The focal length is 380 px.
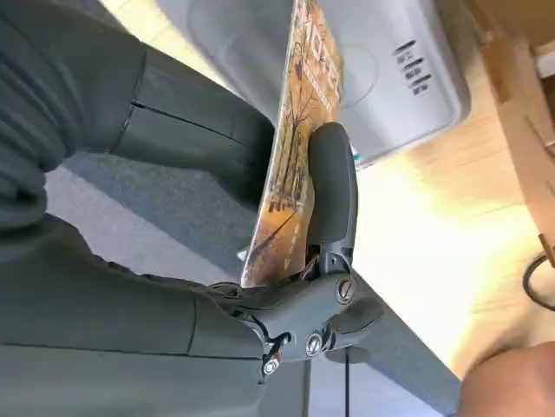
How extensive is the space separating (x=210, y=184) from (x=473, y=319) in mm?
1068

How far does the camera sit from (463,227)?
25.6 centimetres

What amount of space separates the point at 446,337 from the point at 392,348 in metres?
2.035

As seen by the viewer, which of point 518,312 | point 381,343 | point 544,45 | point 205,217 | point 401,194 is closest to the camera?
point 544,45

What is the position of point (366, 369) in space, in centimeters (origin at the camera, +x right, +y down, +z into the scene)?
(60.6, 109.5, 249.7)

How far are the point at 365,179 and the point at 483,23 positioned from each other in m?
0.123

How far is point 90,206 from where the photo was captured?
144.5cm

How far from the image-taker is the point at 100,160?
1275 mm

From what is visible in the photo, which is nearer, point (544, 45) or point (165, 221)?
point (544, 45)

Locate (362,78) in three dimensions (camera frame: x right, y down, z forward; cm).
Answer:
(3.4, -5.2, 14.9)

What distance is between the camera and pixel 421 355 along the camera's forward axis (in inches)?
88.50

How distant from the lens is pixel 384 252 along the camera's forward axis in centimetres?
28.4

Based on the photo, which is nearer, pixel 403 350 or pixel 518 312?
pixel 518 312

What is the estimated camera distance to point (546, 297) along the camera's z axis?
12.09 inches

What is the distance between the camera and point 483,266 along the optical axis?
0.938 feet

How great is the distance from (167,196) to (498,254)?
48.98 inches

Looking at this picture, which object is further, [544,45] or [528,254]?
[528,254]

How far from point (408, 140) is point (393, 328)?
2.039 metres

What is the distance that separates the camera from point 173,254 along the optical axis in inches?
64.99

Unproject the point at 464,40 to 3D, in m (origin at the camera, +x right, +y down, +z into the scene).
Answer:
(0.084, -0.075, 0.162)

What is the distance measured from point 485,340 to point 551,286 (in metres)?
0.113

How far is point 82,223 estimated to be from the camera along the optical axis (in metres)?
1.527

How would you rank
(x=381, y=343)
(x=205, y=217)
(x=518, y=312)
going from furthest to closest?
(x=381, y=343), (x=205, y=217), (x=518, y=312)
